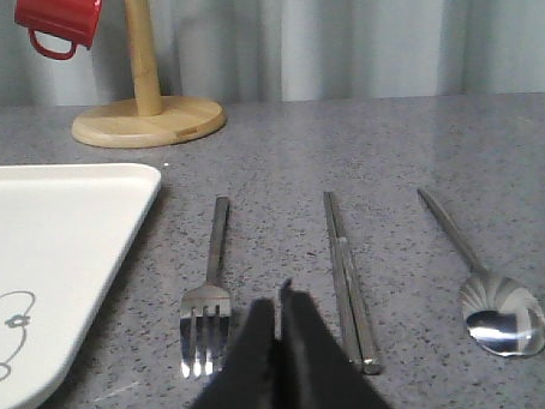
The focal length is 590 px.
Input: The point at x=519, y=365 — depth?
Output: ~256 mm
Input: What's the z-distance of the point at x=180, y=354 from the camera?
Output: ~270 mm
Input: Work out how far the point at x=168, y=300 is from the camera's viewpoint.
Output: ~309 mm
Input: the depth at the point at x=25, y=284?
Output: ~325 mm
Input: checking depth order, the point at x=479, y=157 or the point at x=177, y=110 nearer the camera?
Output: The point at x=479, y=157
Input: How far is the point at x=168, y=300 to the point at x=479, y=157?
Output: ~293 mm
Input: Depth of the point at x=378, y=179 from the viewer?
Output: ~448 mm
